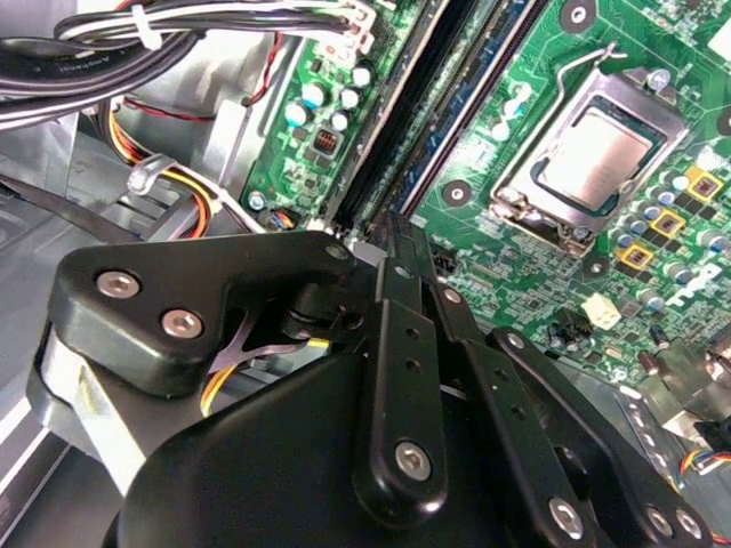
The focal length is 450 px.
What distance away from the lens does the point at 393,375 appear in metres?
0.080

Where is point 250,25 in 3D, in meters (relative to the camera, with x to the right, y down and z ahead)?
(-0.030, -0.064, 0.117)

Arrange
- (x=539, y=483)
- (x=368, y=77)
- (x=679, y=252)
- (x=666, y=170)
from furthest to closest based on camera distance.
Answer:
(x=679, y=252)
(x=666, y=170)
(x=368, y=77)
(x=539, y=483)

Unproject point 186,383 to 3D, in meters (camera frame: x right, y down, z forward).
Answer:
(-0.029, 0.018, 0.073)

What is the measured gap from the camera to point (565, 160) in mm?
174

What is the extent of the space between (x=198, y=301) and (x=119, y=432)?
2.4cm

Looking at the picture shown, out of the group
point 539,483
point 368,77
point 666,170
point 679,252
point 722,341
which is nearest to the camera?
point 539,483

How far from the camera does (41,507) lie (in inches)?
6.32

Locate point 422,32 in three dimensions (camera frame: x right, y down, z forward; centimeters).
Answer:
(1.8, -7.4, 14.0)

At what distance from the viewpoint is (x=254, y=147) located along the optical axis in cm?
19.2

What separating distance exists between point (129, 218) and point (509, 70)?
6.88 inches

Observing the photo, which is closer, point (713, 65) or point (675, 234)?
point (713, 65)

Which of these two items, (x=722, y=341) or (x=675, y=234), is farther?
(x=722, y=341)

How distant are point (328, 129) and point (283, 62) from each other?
0.109ft

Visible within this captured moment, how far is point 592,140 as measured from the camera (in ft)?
0.557

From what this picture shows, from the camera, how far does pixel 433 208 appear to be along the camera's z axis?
0.637ft

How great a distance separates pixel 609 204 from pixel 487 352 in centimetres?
11.7

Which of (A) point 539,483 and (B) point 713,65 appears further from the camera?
(B) point 713,65

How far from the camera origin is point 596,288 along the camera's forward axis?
21.1 centimetres

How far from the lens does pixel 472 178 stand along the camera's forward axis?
186 mm

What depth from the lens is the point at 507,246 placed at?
202 mm

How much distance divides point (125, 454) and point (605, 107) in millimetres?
181

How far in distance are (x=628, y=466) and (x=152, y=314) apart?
0.317ft
